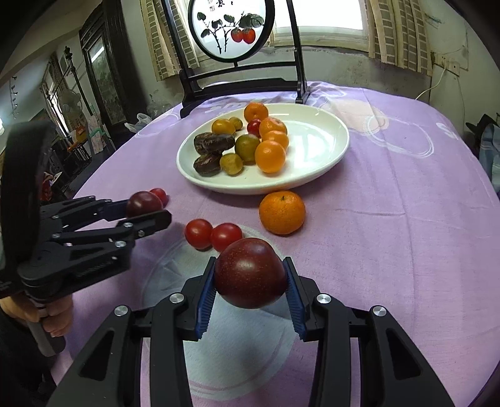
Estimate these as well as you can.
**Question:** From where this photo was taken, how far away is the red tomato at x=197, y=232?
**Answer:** 17.7 centimeters.

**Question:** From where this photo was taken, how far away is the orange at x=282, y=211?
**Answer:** 16.8 centimeters.

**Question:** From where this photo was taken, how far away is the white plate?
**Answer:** 27.3 centimeters.

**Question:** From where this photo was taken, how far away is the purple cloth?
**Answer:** 15.8 centimeters.

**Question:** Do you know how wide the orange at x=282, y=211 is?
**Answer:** 4.3 centimeters.

